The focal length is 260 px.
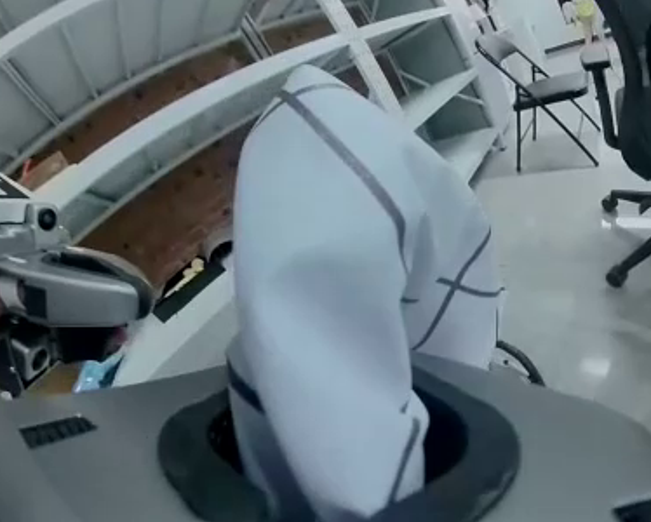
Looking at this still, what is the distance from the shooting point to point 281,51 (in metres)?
1.206

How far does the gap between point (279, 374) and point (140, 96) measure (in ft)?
4.598

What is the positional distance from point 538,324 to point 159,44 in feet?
5.524

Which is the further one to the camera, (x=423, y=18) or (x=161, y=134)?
(x=423, y=18)

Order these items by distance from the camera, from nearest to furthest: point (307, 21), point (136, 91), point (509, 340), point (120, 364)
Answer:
point (120, 364)
point (509, 340)
point (136, 91)
point (307, 21)

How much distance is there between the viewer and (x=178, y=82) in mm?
991

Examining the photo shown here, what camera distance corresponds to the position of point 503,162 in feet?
4.508

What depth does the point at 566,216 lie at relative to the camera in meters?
0.824

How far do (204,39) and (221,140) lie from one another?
1.631ft

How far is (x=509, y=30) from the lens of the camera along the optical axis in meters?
1.746

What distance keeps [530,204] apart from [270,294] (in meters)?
1.375

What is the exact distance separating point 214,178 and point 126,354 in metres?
0.858

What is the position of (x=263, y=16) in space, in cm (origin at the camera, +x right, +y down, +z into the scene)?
(-34.9, -124.0, 99.7)

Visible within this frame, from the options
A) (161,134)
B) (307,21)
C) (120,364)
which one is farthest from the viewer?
(307,21)

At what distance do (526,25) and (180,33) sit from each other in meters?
4.139

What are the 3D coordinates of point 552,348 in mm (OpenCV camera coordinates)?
(627, 274, 592)

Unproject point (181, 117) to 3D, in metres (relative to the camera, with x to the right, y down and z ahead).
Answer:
(-0.347, -0.325, 0.525)

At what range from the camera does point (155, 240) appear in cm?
108.4

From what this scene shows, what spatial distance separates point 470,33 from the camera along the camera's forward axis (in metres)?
1.187

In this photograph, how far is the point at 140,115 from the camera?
3.075ft

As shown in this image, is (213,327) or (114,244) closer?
(213,327)

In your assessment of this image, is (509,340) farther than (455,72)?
No

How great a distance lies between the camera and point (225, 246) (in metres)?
0.800
